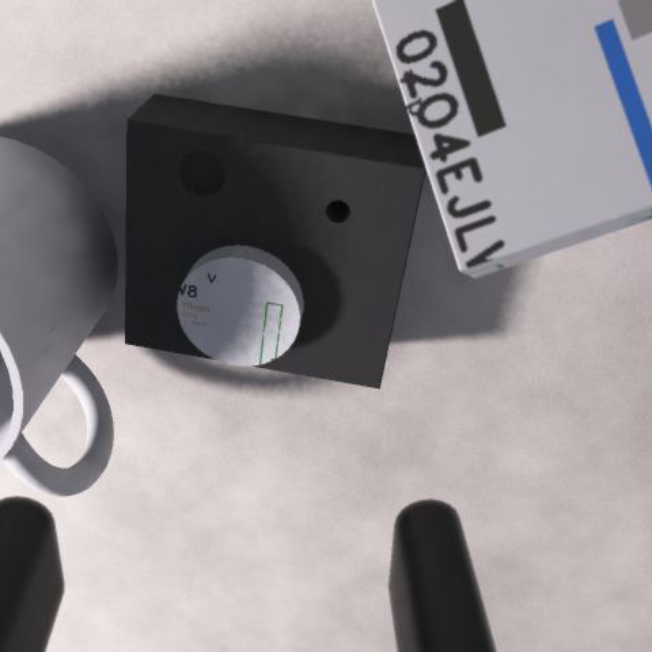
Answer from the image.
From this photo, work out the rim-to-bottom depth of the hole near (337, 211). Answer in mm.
15 mm

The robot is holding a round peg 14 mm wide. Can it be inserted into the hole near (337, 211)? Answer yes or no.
no

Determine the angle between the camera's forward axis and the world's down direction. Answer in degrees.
31 degrees

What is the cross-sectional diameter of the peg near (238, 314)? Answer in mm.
41 mm

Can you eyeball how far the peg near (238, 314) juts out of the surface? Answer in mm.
9 mm

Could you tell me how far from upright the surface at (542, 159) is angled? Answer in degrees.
57 degrees

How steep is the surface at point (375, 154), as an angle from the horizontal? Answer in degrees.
88 degrees

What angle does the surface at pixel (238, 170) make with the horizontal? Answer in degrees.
0 degrees

